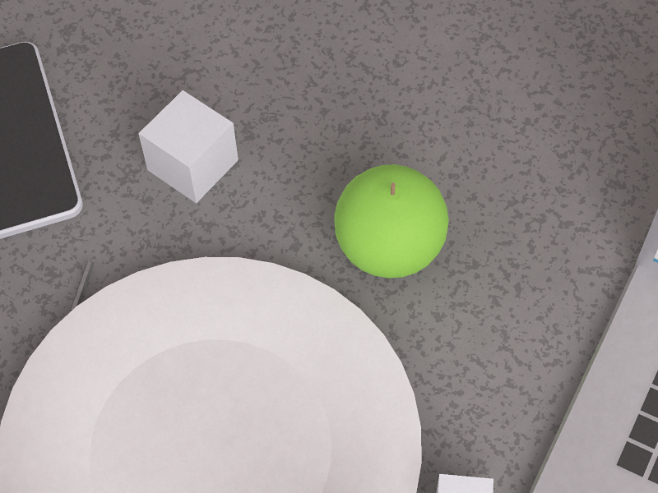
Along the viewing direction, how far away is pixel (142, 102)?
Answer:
I'd say 90.1 cm.
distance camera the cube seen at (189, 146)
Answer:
83.1 cm.
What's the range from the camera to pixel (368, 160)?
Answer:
Depth: 87.5 cm.
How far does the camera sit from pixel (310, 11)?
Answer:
I'd estimate 93.8 cm.
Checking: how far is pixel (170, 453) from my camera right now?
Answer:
About 77.0 cm.
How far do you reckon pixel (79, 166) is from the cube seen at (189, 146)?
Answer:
Approximately 9.1 cm.
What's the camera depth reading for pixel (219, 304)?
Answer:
Approximately 81.1 cm.
